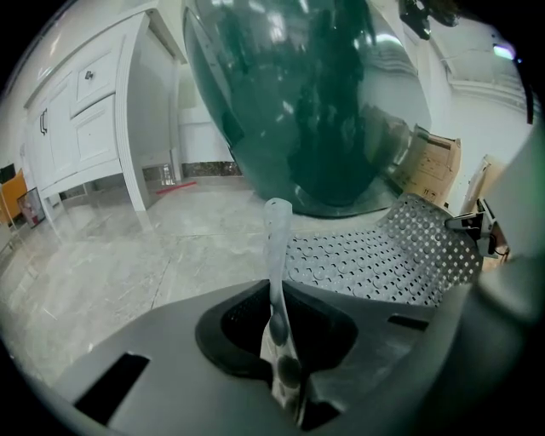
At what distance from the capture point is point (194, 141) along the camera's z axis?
0.659m

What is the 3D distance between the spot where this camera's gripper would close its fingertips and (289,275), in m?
0.119

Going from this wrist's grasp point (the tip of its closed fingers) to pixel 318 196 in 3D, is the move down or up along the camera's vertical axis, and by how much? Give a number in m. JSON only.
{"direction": "up", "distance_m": 0.116}

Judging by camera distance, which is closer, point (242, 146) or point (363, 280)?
point (363, 280)

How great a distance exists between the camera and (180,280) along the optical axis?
18.7cm

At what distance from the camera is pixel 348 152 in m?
0.260

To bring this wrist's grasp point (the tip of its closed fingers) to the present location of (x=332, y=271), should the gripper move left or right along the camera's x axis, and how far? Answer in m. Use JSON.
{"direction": "right", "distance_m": 0.112}

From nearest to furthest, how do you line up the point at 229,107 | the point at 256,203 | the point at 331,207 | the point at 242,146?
1. the point at 229,107
2. the point at 242,146
3. the point at 331,207
4. the point at 256,203

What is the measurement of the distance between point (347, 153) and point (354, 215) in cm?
27.4

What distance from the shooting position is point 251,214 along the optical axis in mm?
396

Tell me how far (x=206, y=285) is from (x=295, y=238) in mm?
212

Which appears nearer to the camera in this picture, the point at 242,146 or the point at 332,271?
the point at 332,271

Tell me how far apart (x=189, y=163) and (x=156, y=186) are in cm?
25.4

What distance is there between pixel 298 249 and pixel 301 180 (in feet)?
0.581

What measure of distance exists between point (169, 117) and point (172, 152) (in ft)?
0.675

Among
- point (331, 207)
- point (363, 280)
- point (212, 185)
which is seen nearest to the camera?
point (363, 280)

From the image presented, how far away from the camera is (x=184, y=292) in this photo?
0.561 ft

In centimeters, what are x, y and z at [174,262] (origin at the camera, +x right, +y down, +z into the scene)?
(-19.1, 8.9, 21.6)

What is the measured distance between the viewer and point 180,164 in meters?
0.679

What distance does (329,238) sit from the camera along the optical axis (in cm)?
31.1

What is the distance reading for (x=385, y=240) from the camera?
12.35 inches

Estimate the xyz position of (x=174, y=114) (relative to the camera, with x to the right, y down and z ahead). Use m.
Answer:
(-0.551, -0.600, 0.517)

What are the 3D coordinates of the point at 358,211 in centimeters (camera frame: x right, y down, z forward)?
(32.2, -2.5, 42.3)

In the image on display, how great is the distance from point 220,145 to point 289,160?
1.997 ft

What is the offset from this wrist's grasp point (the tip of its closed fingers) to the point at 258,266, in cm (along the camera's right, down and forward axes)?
(-3.1, 3.6, 12.2)

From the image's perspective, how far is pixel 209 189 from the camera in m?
0.569
